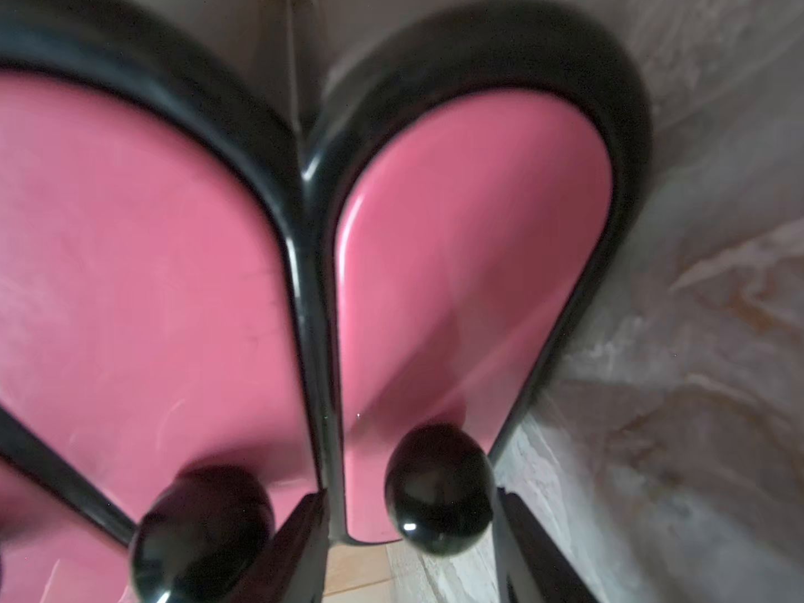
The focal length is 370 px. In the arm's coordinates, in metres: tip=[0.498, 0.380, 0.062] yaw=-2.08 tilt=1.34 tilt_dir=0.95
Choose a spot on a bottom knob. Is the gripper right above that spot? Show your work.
Bottom knob: at (437, 489)
Spot straight below the gripper: (415, 512)
Offset right in the image ≈ 0.004 m
Offset up in the image ≈ 0.010 m
Image right, in the arm's axes = (cos(yaw), sin(yaw)) = (cos(-2.08), sin(-2.08)) = (-0.487, -0.873)
Image up, in the arm's axes = (-sin(yaw), cos(yaw)) = (0.873, -0.487)
Move = offset right × image right + offset up × image up = 0.004 × (-0.487, -0.873) + 0.010 × (0.873, -0.487) = (0.007, -0.008) m
New position = tip + move = (0.498, 0.380) + (0.007, -0.008) = (0.505, 0.372) m
Length of the move = √(0.007² + (-0.008)²) = 0.011 m
Lined up (within 0.02 m)? 0.011 < 0.02, so yes
